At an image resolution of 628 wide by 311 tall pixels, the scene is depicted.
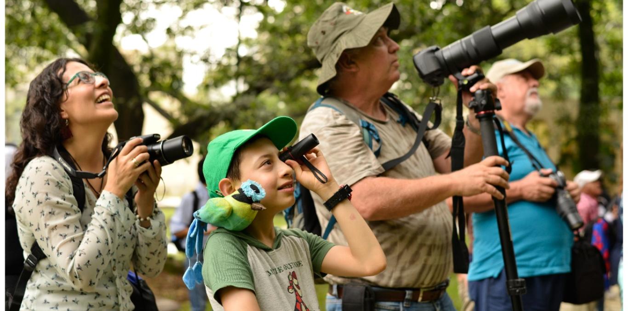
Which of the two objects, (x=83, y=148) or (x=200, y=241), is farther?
(x=83, y=148)

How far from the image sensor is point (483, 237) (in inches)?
143

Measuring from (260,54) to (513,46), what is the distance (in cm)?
410

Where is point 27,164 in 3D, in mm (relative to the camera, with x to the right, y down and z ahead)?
(-1066, 32, 2494)

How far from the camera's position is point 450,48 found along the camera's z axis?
2.89 meters

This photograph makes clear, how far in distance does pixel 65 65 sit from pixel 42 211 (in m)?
0.66

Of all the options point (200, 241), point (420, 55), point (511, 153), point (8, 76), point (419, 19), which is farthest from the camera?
point (8, 76)

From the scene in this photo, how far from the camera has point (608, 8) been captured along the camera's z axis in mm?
10969

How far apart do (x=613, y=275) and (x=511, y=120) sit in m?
4.42

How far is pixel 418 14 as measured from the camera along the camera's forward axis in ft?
23.8

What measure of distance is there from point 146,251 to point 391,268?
3.21 ft

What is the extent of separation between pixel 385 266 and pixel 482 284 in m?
1.61

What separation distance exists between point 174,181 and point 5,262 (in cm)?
3061

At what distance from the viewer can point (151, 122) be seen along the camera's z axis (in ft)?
108

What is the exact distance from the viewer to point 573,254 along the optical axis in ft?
11.8

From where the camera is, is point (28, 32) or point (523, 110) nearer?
point (523, 110)

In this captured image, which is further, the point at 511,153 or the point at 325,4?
the point at 325,4

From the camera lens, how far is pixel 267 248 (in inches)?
79.7

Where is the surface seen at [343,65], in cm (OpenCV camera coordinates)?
(13, -41, 304)

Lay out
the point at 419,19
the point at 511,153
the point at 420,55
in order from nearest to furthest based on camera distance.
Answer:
the point at 420,55
the point at 511,153
the point at 419,19

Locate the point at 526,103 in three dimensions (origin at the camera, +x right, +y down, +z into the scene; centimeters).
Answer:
(130, -32, 408)

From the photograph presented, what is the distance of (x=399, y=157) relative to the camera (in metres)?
2.86

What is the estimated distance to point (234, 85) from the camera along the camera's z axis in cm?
829
